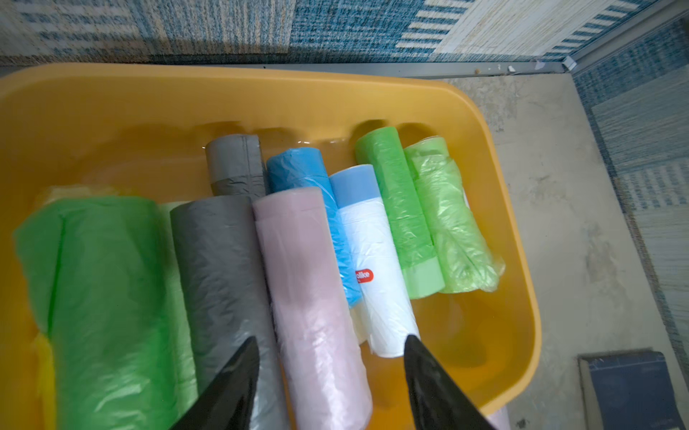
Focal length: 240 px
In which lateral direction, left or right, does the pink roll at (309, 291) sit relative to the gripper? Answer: left
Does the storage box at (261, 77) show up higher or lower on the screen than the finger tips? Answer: higher
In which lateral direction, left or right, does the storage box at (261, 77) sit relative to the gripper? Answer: left
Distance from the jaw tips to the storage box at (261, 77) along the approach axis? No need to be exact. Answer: 11 centimeters
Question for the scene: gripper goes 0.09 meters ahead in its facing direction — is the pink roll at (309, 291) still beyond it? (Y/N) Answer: N
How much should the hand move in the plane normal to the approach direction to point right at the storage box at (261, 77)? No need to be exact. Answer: 5 centimeters left, then 9 centimeters up
